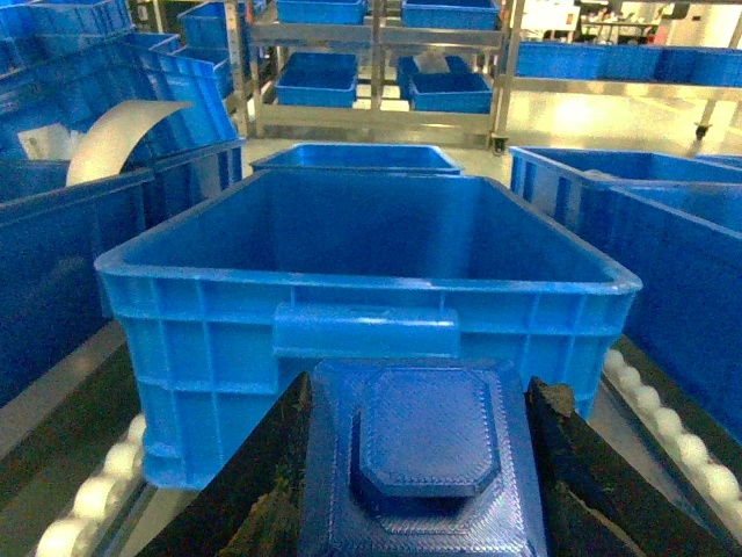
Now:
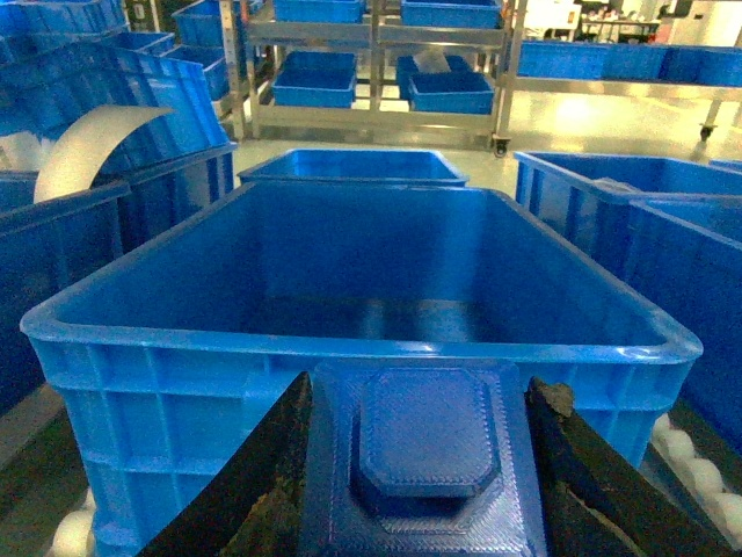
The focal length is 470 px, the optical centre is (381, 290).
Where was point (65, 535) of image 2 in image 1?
[115, 457]
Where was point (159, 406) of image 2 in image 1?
[204, 333]
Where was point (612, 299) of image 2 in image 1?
[579, 258]
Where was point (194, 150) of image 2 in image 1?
[206, 143]
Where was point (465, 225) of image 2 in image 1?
[460, 210]
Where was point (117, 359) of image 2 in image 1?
[170, 293]
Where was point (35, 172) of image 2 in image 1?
[67, 160]
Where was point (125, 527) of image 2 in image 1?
[170, 443]
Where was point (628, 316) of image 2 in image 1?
[591, 269]
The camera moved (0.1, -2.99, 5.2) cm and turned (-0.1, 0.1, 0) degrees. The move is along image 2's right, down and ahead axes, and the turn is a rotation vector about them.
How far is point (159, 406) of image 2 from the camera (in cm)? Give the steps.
Same point in image 1: (204, 333)
Lens distortion: small
Corrected for the turn = (204, 333) rotated by (0.1, -0.1, 0) degrees = (203, 332)
Parallax in y = 332 − 406 = -74 px
Pixels from centre = 332 − 290 = 42 px
Depth = (focal length × move down − pixels from centre × move ahead) ÷ parallax = (470 × (-2.99) − 42 × 5.2) ÷ (-74) = (-1405.3 − 218.4) ÷ (-74) = -1623.7 ÷ (-74) = 21.9 cm
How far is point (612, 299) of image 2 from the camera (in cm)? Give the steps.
Same point in image 1: (579, 258)
Lens distortion: small
Corrected for the turn = (579, 258) rotated by (0.1, -0.1, 0) degrees = (578, 257)
Parallax in y = 257 − 299 = -42 px
Pixels from centre = 257 − 290 = -33 px
Depth = (focal length × move down − pixels from centre × move ahead) ÷ parallax = (470 × (-2.99) − (-33) × 5.2) ÷ (-42) = (-1405.3 − (-171.6)) ÷ (-42) = -1233.7 ÷ (-42) = 29.4 cm
